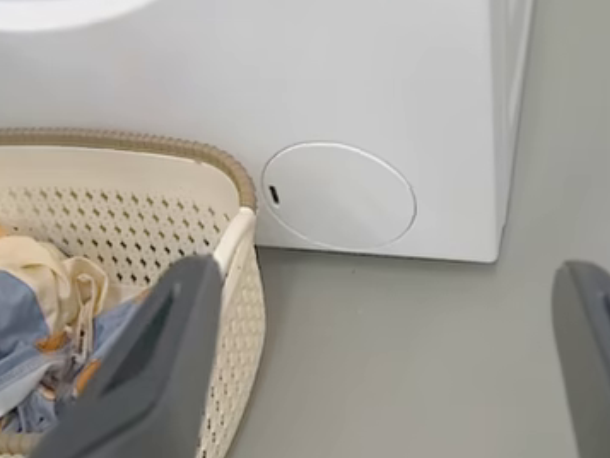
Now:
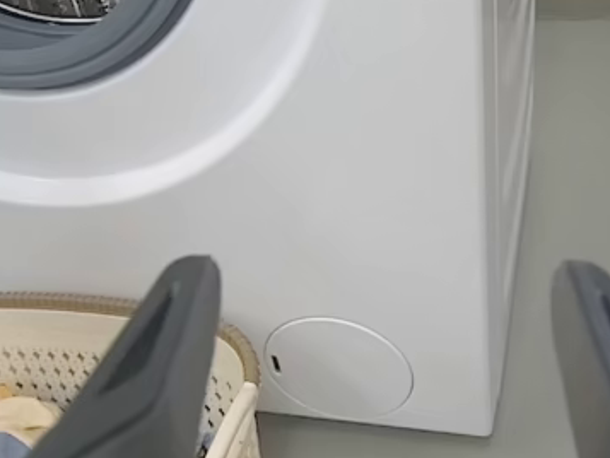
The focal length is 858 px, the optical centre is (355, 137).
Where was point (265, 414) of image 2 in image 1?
[265, 248]
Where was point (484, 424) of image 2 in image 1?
[490, 250]
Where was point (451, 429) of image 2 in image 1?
[456, 257]
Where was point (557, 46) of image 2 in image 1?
out of view
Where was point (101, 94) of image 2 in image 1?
out of view
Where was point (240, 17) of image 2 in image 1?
out of view
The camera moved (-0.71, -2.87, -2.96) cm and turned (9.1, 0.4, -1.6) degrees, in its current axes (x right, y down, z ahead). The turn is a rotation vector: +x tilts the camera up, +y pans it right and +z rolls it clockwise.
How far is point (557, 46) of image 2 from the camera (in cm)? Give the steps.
Match in image 1: out of view, so can't triangulate
Estimated depth ≈ 109.5 cm
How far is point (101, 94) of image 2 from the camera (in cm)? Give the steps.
Match in image 1: out of view, so can't triangulate
Estimated depth ≈ 51.4 cm
